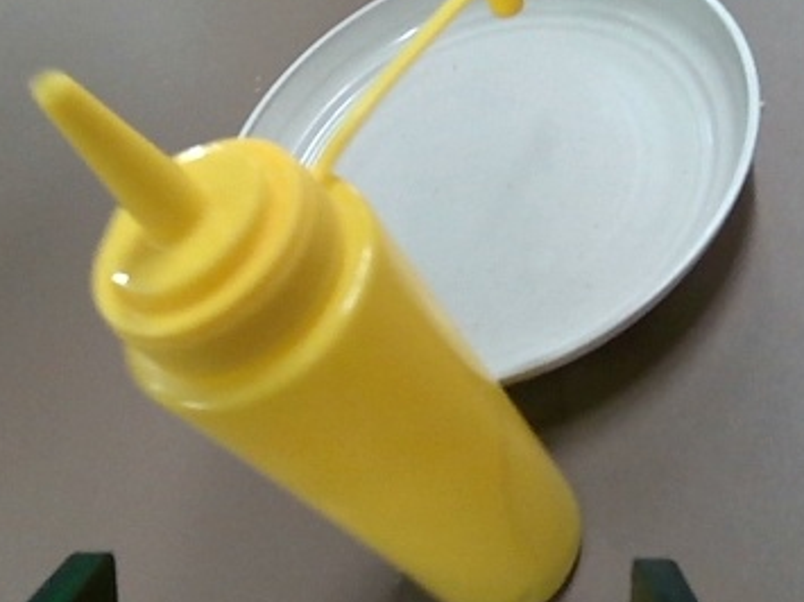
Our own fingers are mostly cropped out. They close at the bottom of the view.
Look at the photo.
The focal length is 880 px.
end effector line-up move for the bottle at (x=334, y=372): left 0.005 metres, up 0.046 metres
distance camera to the bottle at (x=334, y=372): 0.131 metres
